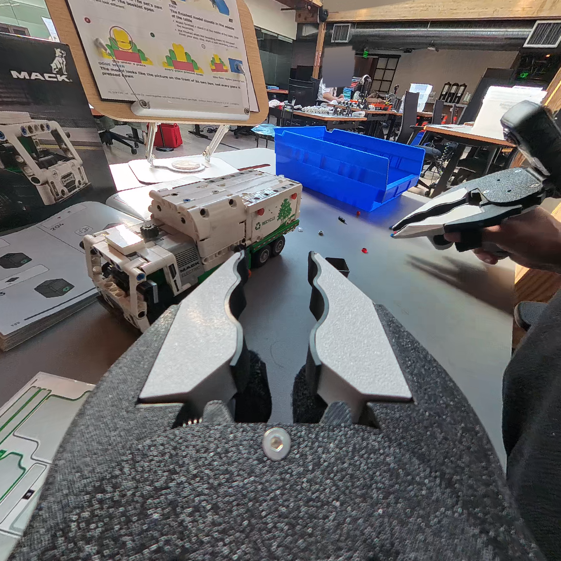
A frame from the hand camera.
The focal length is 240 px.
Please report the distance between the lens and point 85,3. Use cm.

33.5

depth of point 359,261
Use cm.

33.6

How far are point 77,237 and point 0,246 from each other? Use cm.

7.2

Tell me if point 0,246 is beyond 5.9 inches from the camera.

Yep.

